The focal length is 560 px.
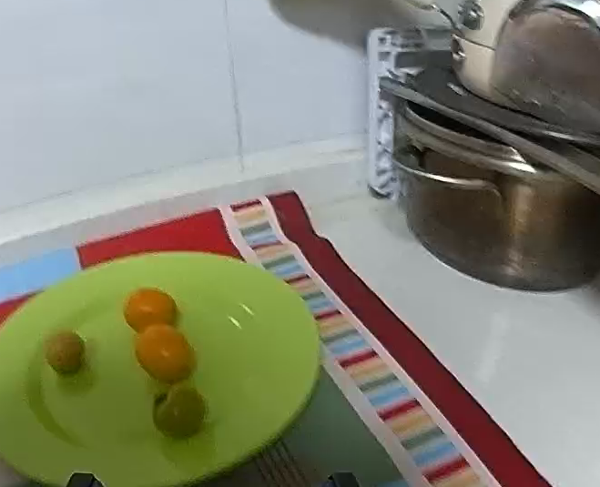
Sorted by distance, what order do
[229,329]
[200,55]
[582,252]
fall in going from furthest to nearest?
[200,55] > [582,252] > [229,329]

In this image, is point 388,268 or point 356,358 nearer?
point 356,358

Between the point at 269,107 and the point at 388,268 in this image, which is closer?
the point at 388,268

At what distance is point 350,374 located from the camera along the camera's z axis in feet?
1.098

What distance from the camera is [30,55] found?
1.223ft

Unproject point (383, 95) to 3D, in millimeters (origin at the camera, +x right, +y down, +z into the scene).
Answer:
(75, -131, 479)

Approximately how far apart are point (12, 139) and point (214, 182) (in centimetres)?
17.4

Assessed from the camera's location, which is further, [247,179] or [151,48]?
[247,179]

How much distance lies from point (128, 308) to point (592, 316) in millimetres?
339

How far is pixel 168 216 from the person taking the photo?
0.464 metres

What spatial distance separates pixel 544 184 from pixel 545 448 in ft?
0.576

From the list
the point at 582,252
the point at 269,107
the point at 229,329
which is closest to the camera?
the point at 229,329

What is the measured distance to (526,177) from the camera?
1.184 ft

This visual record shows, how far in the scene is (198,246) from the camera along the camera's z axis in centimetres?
45.0

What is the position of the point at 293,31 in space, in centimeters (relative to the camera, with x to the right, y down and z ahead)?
(-0.1, -18.3, 46.0)

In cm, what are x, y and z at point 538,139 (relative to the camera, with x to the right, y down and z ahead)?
(15.7, -7.2, 34.1)

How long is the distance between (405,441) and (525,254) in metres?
0.183

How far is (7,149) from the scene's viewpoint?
1.297ft

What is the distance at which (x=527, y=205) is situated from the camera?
373 mm

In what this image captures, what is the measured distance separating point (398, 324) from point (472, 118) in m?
0.153

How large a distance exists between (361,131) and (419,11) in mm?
134

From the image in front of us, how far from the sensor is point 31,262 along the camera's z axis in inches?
16.58

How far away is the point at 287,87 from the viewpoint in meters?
0.481
